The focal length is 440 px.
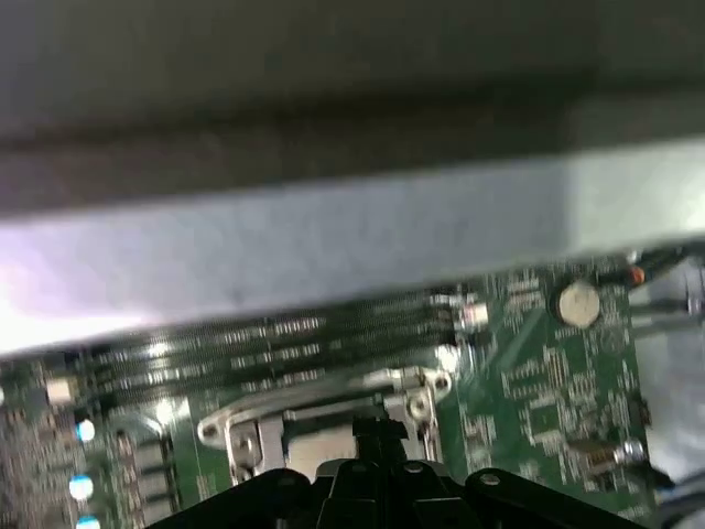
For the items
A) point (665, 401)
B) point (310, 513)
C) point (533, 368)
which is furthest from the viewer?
point (665, 401)

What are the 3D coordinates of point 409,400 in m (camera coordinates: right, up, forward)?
(0.024, -0.053, 0.178)

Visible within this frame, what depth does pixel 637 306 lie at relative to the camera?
22.2 centimetres

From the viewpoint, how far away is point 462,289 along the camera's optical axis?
175mm

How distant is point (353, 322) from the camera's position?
0.584 feet

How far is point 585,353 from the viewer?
19.9 cm

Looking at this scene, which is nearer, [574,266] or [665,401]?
[574,266]

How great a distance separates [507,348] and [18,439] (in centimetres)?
19.6

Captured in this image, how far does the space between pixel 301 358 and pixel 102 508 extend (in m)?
0.092

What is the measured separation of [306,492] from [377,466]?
1.9cm

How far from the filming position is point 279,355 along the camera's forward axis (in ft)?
0.569

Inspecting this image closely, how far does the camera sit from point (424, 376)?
18.4cm

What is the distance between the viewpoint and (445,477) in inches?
4.36

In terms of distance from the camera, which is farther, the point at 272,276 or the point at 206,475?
the point at 206,475

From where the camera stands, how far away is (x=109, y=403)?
16.1 cm

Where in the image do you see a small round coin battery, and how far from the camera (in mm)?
(577, 303), 191 mm

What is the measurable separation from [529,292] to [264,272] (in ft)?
0.447

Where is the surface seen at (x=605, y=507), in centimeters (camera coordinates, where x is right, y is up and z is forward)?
(11.9, -11.1, 20.2)
